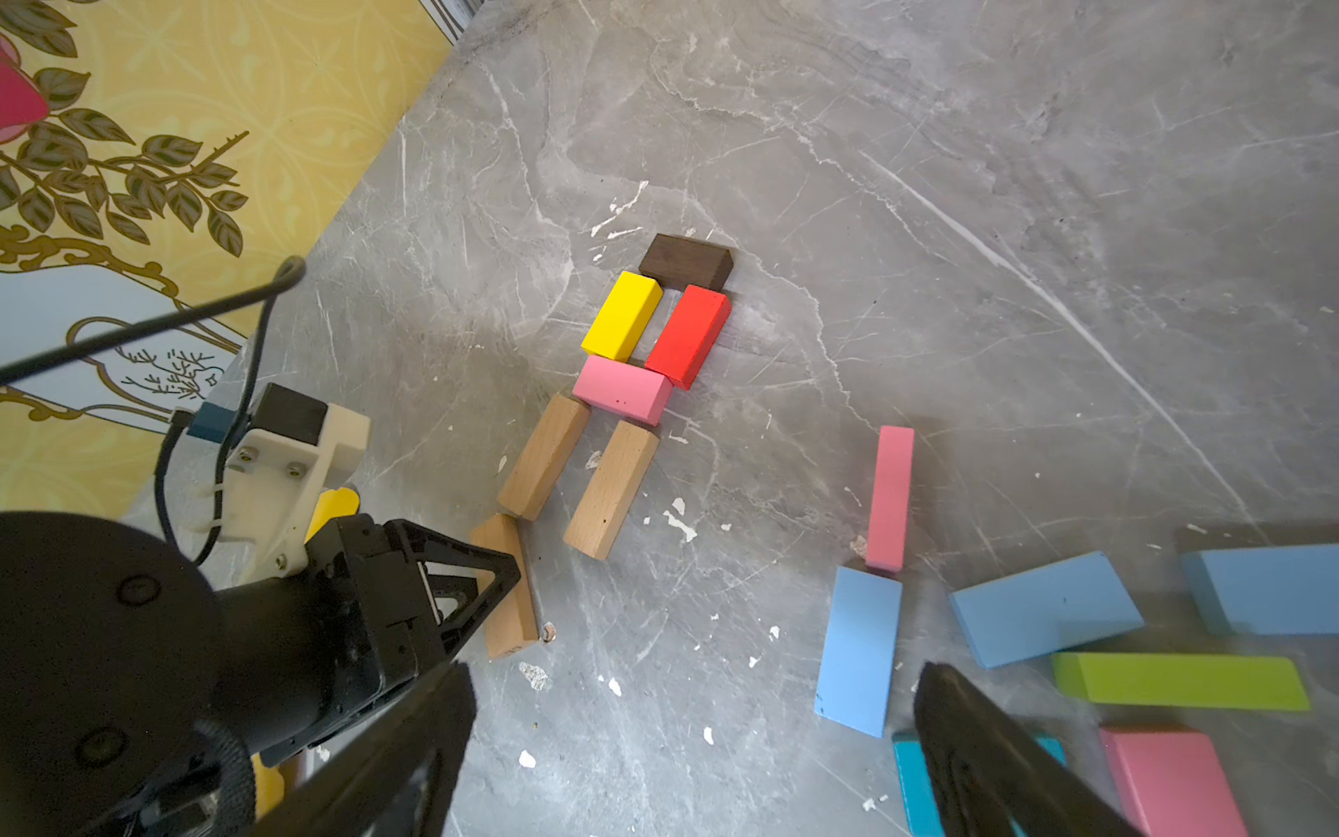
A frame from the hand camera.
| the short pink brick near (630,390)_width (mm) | 30 |
